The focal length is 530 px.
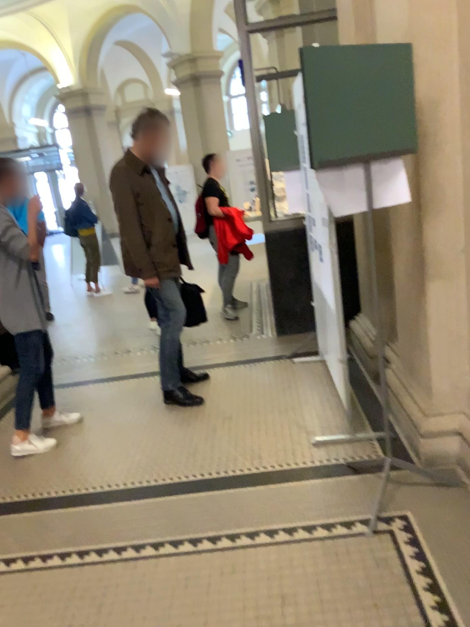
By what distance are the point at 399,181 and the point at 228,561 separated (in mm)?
1632

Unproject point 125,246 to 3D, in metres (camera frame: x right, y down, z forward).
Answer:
(-0.72, -0.44, 3.48)

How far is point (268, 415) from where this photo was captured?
327 centimetres

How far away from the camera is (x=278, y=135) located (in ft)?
12.5

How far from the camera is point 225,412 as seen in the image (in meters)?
3.40

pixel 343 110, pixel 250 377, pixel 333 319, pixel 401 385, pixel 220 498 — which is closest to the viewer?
pixel 343 110

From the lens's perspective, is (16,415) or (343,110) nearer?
(343,110)

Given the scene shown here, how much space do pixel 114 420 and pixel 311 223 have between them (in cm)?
187

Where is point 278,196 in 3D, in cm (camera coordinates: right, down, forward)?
(32, -87, 397)

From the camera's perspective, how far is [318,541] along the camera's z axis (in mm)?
2111

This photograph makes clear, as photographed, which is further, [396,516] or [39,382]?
[39,382]

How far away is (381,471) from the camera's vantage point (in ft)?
8.01

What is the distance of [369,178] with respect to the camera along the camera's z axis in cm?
207

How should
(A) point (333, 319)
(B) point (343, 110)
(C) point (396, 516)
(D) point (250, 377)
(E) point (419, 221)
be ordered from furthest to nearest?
(D) point (250, 377), (A) point (333, 319), (E) point (419, 221), (C) point (396, 516), (B) point (343, 110)

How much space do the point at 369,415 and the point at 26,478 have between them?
1.94 m

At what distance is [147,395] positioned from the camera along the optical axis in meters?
3.90

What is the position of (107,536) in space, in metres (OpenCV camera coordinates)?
(-0.56, 0.97, 2.32)

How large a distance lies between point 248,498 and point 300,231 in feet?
8.31

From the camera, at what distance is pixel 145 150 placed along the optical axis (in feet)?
11.3

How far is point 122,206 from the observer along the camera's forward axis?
11.3ft

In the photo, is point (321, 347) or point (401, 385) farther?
point (321, 347)

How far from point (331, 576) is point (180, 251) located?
243 cm

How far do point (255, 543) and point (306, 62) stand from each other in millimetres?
1827
